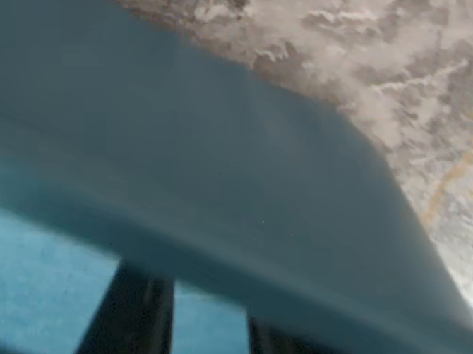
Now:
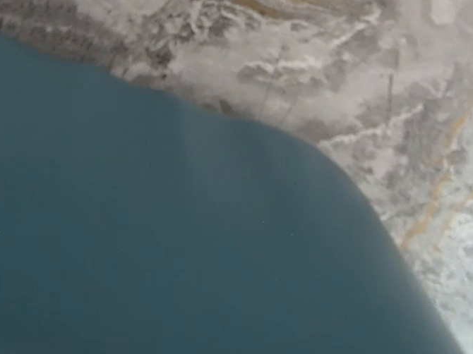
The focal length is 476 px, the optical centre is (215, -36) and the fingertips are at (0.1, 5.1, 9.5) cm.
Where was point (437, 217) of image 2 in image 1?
out of view
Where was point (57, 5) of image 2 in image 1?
out of view
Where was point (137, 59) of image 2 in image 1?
[217, 1]
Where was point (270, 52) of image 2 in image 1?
[332, 3]
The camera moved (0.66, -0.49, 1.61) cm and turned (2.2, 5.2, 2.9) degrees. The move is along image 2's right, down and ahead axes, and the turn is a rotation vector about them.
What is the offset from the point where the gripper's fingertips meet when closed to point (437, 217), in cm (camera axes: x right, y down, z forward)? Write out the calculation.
Match in image 1: out of view, so can't triangulate
Depth by eye ~ 11.0 cm
Right of the camera ~ 5.2 cm
Down from the camera ~ 5.5 cm
From the fingertips = (right, down, depth) - fingertips = (5.2, 5.5, 11.0) - (0.1, 5.1, 9.5) = (5.1, 0.4, 1.5) cm
If I closed now, would that point be between the fingertips? no
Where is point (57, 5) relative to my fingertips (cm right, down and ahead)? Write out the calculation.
Match in image 1: out of view, so can't triangulate
Depth by eye ~ 9.0 cm
Right of the camera = (x - centre x) * depth / focal length = (57 - 215) * 9.0 / 476 = -3.0 cm
Down from the camera = (y - centre y) * depth / focal length = (5 - (-36)) * 9.0 / 476 = 0.8 cm
From the fingertips = (right, down, depth) - fingertips = (-3.0, 0.8, 9.0) - (0.1, 5.1, 9.5) = (-3.1, -4.3, -0.5) cm
If I closed now, would that point be between the fingertips? no
